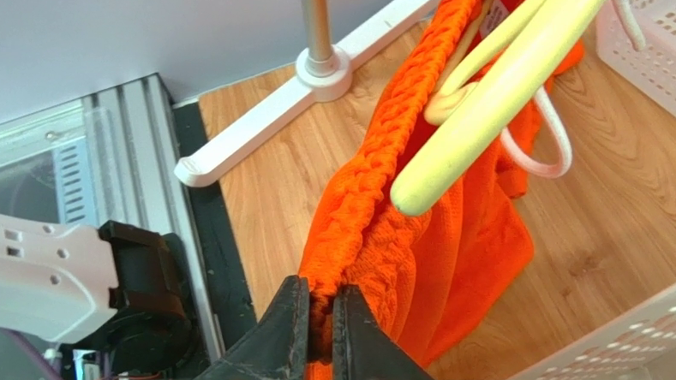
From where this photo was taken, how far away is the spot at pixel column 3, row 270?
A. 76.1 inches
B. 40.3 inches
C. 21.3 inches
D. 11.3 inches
D.
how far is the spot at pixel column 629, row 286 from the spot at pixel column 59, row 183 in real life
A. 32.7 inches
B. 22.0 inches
B.
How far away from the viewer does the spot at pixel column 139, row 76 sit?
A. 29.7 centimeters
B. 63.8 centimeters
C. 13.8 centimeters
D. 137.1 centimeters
B.
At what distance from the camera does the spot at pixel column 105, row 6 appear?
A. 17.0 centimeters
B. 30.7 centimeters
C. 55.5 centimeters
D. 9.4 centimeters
C.
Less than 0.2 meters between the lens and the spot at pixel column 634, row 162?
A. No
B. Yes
A.
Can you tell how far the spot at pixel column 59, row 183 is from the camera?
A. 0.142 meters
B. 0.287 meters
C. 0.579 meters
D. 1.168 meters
C.
